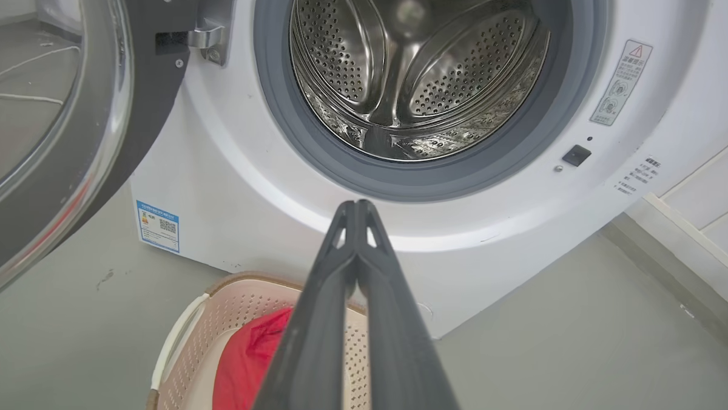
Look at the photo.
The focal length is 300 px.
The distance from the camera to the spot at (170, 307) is 0.500 m.
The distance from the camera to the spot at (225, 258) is 0.520 m.
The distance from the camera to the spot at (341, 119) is 0.729 m.
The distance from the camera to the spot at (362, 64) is 0.704 m.
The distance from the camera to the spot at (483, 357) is 0.678 m.
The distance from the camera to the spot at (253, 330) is 0.417 m.
